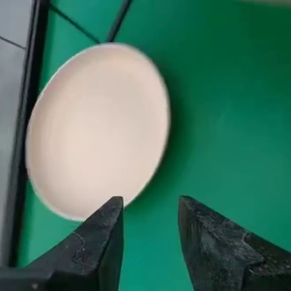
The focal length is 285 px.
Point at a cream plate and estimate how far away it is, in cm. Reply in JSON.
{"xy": [97, 132], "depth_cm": 33.7}
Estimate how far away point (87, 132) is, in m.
0.346
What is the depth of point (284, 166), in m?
0.231
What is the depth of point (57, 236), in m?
0.352
